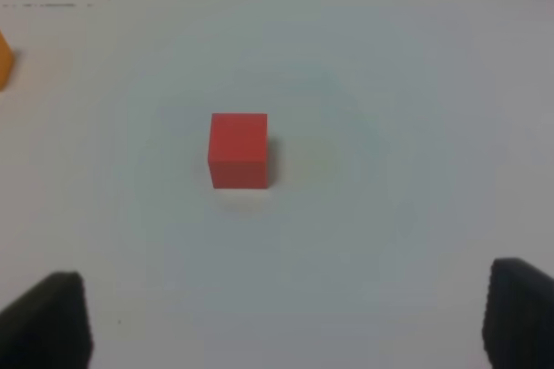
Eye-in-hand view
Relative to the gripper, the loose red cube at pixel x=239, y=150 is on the left.
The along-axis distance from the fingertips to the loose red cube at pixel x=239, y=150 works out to 21.3 cm.
